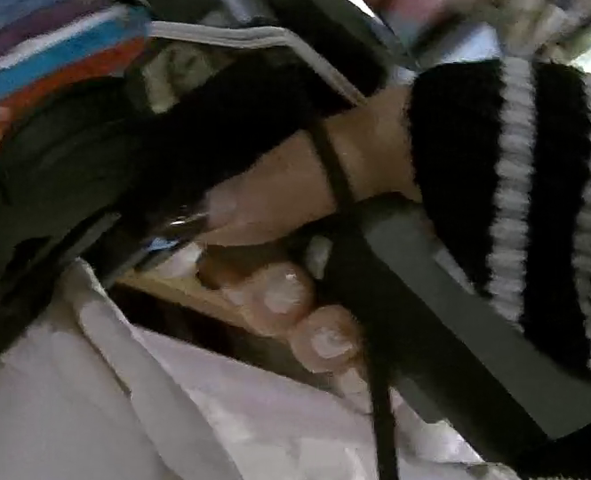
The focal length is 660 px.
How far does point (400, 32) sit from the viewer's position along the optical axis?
0.59 meters

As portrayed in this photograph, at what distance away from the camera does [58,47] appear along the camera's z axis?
516 millimetres

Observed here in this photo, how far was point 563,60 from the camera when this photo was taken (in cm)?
60.7

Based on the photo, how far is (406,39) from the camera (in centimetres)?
59.2

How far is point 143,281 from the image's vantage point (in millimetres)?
588

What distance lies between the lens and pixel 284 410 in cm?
62.9

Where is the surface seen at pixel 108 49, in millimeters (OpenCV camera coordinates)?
(-154, -169, 540)

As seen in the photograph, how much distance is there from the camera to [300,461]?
0.56 metres

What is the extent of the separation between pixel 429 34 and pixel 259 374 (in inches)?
14.72

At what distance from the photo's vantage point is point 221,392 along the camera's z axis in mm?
577

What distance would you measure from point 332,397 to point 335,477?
16.4 centimetres

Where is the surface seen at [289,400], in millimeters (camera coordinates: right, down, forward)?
(-6, 160, 650)

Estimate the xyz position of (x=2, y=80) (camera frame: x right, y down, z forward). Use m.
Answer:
(-0.237, -0.143, 0.506)

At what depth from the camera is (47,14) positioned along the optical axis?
0.50 metres
